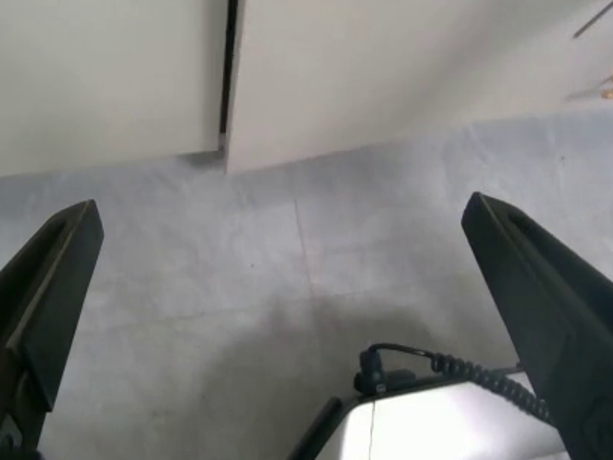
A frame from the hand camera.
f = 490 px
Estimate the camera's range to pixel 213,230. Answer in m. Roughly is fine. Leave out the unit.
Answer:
0.76
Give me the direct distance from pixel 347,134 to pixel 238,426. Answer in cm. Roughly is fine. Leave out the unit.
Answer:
45
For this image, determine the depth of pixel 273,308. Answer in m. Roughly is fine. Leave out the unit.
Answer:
0.75
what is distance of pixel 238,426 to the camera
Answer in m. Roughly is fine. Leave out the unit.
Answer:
0.70
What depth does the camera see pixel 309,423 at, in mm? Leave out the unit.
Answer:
723
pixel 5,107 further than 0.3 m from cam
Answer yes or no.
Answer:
Yes.
